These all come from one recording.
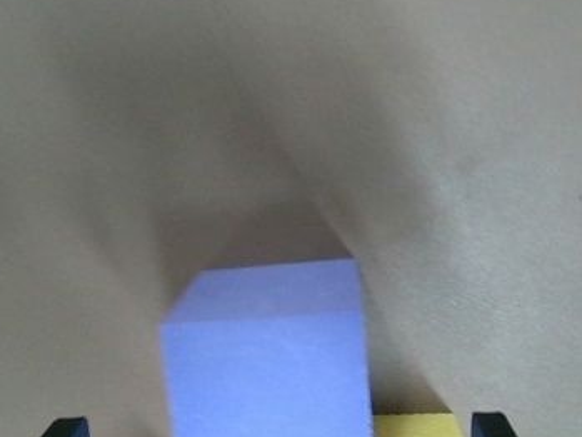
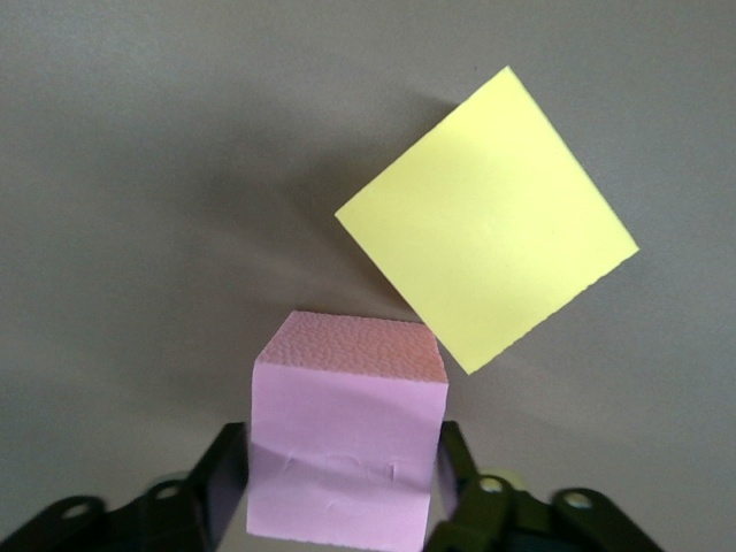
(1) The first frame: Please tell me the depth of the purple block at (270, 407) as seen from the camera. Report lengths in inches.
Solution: approx. 7.4 inches
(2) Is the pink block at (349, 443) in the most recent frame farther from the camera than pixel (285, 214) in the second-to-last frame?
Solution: nope
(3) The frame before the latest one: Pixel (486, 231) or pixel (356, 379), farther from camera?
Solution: pixel (486, 231)
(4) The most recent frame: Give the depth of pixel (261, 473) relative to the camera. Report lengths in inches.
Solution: approx. 5.4 inches
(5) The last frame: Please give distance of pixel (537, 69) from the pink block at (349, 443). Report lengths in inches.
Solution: approx. 5.8 inches
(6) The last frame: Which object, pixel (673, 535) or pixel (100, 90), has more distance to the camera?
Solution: pixel (673, 535)
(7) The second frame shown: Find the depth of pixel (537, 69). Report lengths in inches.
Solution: approx. 6.4 inches
